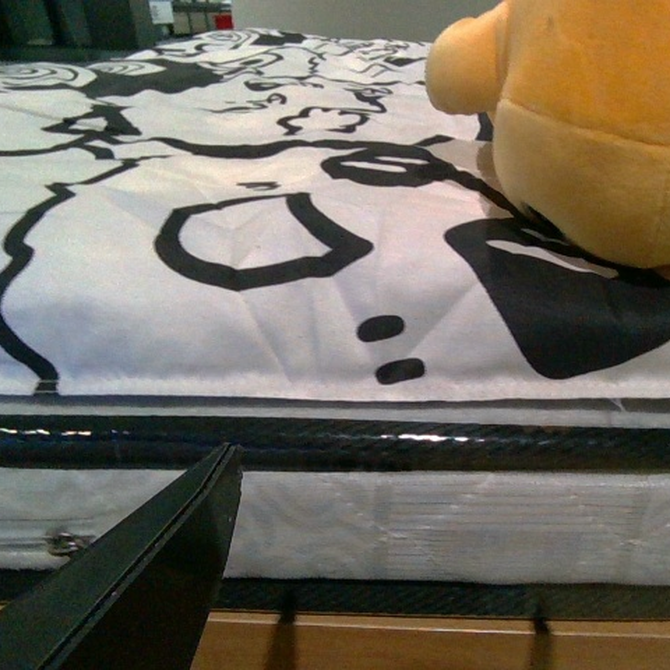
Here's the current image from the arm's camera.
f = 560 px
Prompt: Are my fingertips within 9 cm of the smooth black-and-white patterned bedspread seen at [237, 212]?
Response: no

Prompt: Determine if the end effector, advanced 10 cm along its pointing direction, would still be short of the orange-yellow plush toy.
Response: no

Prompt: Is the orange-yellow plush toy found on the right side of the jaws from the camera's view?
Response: yes

